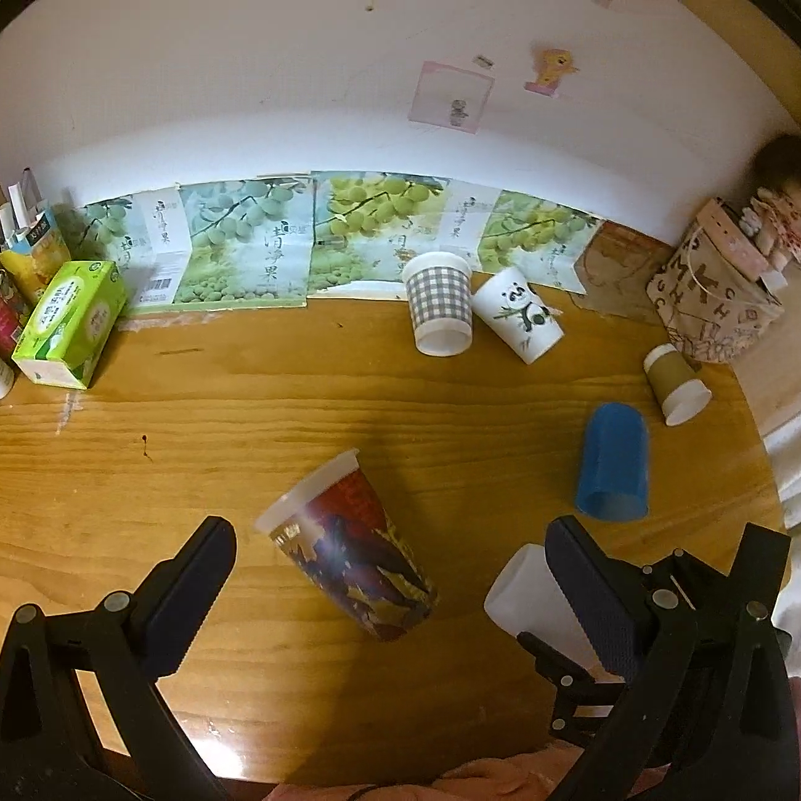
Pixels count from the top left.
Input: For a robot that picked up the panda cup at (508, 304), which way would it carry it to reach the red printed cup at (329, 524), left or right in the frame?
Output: left
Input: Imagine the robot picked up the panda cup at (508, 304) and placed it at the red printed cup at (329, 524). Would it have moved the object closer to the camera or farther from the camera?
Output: closer
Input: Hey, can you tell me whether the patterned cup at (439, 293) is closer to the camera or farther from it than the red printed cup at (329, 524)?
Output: farther
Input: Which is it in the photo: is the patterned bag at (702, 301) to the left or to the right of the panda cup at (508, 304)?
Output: right
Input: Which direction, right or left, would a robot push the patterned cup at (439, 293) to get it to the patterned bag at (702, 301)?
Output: right
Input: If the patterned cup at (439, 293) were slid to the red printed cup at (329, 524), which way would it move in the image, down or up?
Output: down
